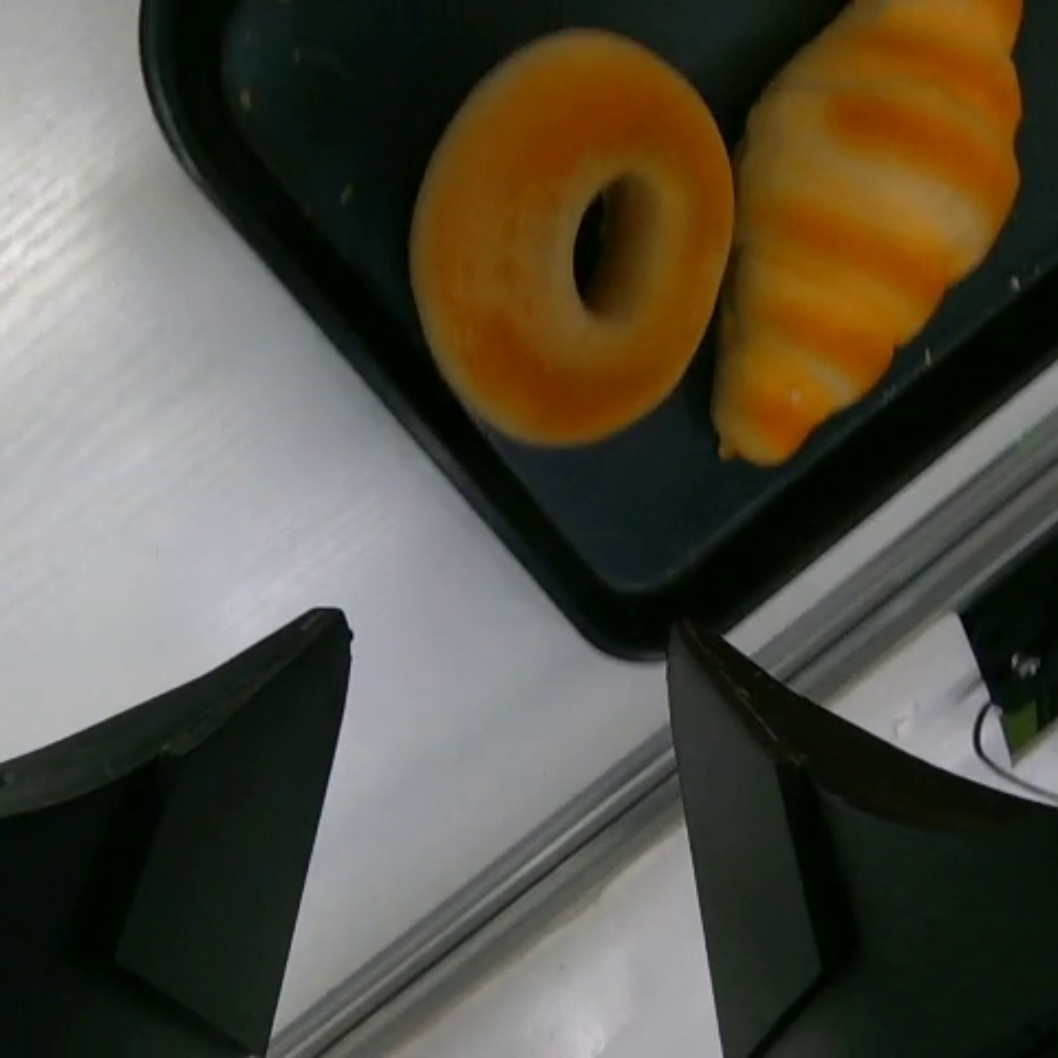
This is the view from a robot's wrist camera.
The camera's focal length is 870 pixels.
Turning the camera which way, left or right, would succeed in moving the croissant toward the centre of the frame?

right

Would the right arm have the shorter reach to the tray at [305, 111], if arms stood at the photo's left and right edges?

no

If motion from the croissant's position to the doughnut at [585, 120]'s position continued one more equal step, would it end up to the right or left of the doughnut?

left

